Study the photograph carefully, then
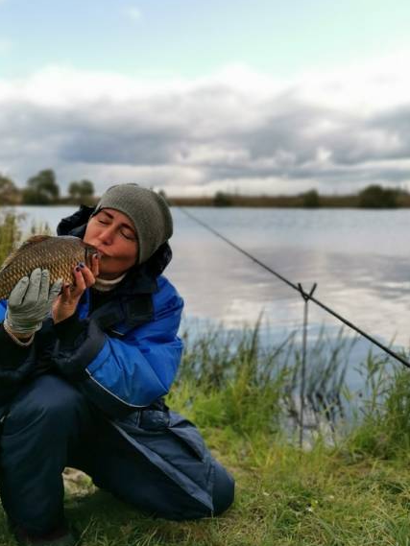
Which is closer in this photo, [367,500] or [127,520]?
[127,520]

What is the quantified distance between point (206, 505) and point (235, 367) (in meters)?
3.59

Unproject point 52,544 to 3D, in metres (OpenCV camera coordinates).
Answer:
(-0.65, 1.15, 2.48)

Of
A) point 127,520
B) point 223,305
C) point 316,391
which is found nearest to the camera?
point 127,520

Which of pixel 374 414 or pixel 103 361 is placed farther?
pixel 374 414

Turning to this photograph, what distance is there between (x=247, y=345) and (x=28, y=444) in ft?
15.1

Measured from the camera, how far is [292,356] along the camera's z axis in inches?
310

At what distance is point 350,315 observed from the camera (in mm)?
10407

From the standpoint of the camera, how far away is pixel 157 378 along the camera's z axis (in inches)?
96.5

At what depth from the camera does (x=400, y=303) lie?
11632 millimetres

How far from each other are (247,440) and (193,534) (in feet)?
7.43

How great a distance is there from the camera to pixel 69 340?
7.64ft

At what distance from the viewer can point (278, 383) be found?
579cm

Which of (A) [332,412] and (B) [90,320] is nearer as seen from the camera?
(B) [90,320]

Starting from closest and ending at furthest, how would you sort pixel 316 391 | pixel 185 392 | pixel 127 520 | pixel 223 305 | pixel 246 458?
pixel 127 520
pixel 246 458
pixel 185 392
pixel 316 391
pixel 223 305

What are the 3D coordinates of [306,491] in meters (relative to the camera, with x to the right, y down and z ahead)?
(0.59, 1.27, 3.47)

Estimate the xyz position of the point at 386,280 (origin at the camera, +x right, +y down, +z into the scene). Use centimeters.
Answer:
(444, 19, 1480)

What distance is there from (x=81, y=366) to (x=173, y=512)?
90 centimetres

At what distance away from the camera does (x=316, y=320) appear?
10268mm

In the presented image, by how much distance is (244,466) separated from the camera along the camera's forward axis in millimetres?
4222

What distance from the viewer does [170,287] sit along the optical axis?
2736 mm

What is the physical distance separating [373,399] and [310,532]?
2.10 metres

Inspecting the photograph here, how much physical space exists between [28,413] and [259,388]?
3.68m
